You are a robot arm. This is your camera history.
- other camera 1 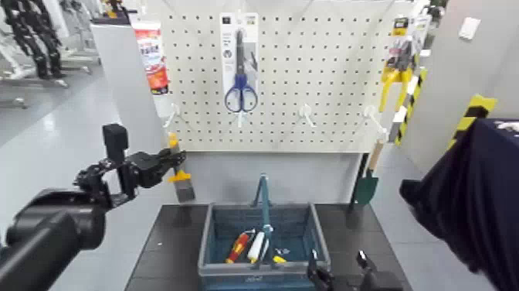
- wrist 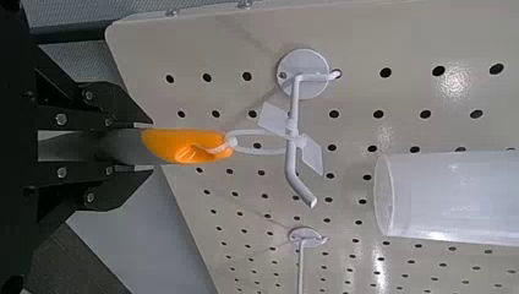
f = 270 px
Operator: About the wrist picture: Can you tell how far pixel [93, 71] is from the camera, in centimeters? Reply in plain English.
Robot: Pixel [93, 71] appears at a camera distance of 23.3 centimetres.
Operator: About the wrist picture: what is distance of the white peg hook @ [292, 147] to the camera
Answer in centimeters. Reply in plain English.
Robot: Measured from the camera, the white peg hook @ [292, 147] is 11.1 centimetres away.
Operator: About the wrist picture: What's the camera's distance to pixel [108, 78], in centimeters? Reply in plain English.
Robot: Pixel [108, 78] lies at roughly 23.6 centimetres from the camera.
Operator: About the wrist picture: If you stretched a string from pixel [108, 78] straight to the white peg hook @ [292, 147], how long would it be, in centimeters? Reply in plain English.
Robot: distance from pixel [108, 78] to the white peg hook @ [292, 147] is roughly 20.4 centimetres
